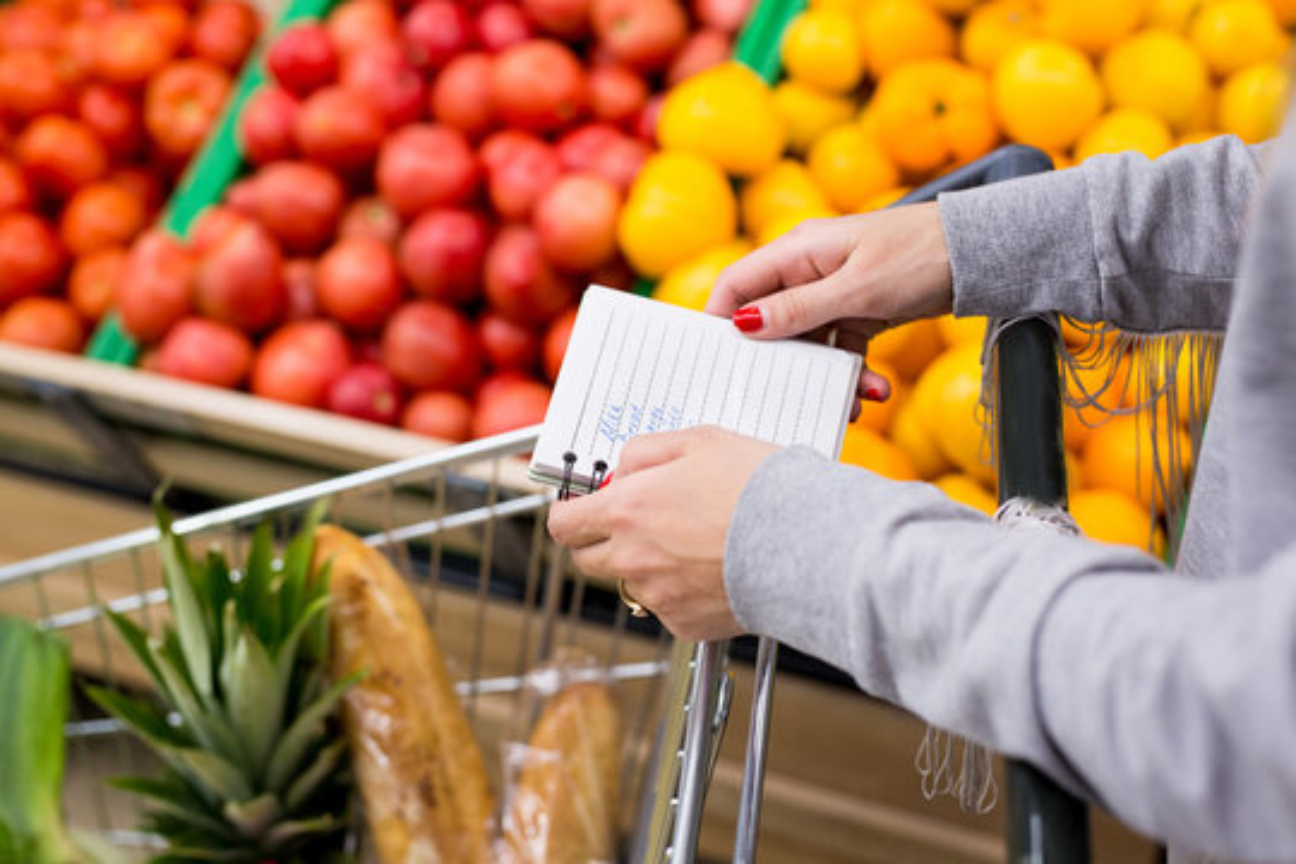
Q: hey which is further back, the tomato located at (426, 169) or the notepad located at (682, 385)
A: The tomato
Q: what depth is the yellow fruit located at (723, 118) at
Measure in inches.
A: 39.7 inches
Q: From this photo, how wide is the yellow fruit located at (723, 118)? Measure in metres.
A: 0.084 metres
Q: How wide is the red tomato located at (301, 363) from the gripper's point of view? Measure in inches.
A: 2.8 inches
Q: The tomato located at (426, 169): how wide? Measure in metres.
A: 0.071 metres
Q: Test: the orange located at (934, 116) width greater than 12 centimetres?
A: Nope
